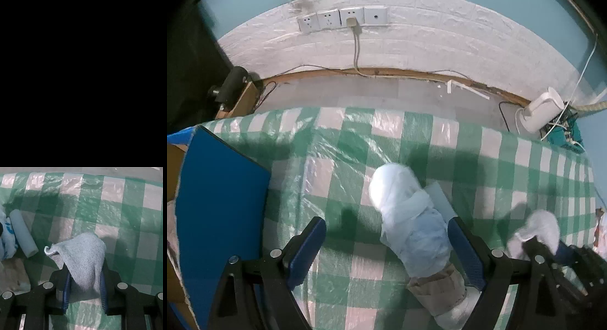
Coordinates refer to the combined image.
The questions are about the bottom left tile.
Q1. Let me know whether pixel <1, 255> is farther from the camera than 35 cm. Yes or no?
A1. no

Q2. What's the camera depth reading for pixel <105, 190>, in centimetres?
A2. 17.0 cm

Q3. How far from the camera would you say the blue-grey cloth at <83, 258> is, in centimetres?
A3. 10.6 cm

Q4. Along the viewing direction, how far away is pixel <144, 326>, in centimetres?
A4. 5.0 cm

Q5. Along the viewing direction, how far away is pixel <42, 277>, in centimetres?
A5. 17.4 cm

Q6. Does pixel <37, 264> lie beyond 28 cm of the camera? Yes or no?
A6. no

